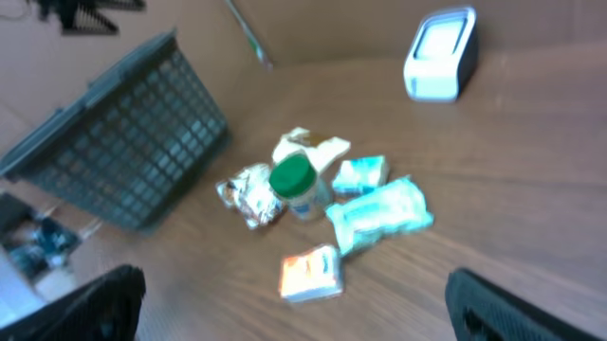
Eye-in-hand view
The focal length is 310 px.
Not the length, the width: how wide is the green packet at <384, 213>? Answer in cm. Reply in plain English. In reality, the green packet at <384, 213> is 5.6 cm wide.
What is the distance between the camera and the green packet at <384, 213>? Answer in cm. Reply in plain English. The green packet at <384, 213> appears at a camera distance of 37.9 cm.
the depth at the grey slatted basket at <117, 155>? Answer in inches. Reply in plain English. The distance from the camera to the grey slatted basket at <117, 155> is 23.6 in.
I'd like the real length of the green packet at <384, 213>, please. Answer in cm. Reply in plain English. Measured along its longest side, the green packet at <384, 213> is about 11.7 cm.
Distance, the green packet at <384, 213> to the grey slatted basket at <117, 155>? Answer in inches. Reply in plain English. distance from the green packet at <384, 213> to the grey slatted basket at <117, 155> is roughly 20.5 in
